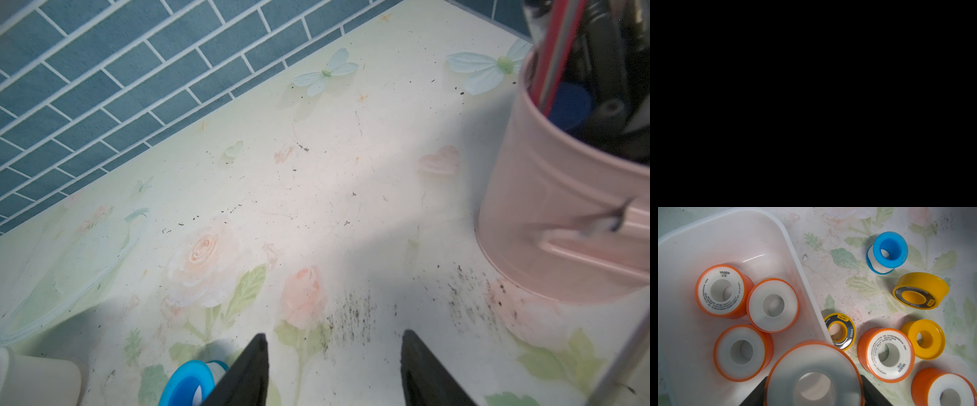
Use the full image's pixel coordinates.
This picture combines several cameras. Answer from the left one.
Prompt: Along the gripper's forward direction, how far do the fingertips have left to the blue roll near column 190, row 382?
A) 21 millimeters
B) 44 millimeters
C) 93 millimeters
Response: B) 44 millimeters

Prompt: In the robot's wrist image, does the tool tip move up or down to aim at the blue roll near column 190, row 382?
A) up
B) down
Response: B) down

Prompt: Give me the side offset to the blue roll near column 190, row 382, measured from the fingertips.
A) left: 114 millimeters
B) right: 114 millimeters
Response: A) left: 114 millimeters

